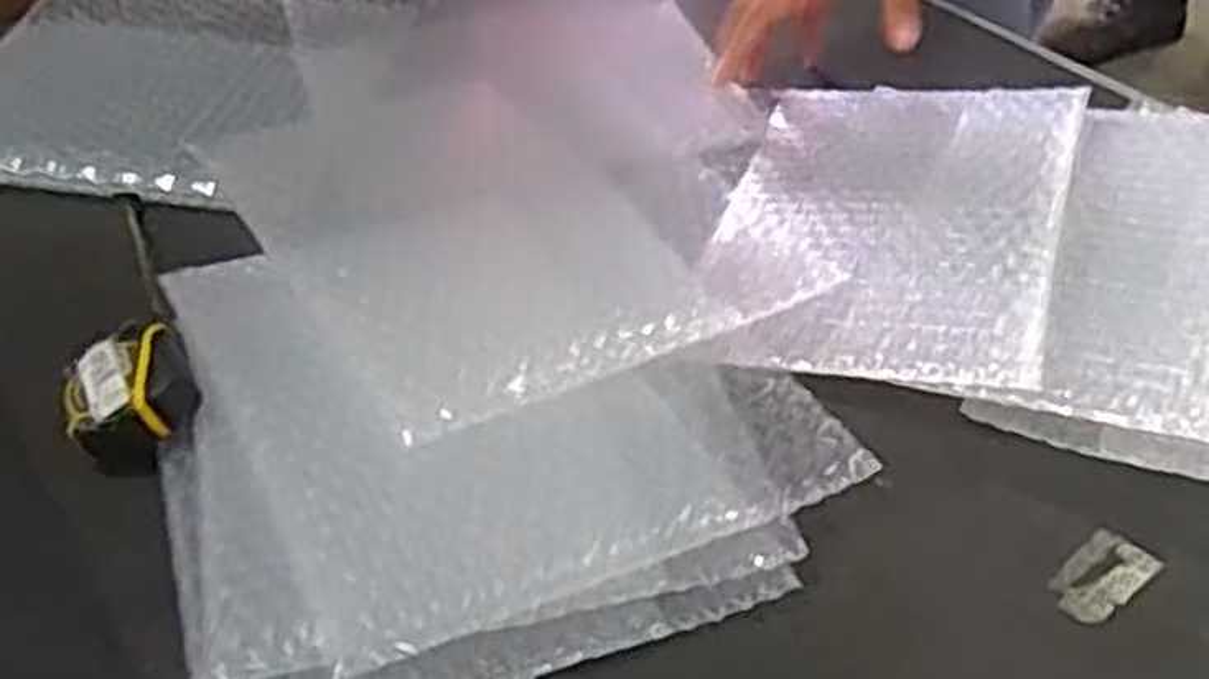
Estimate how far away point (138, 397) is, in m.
0.551
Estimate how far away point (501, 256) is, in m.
0.644
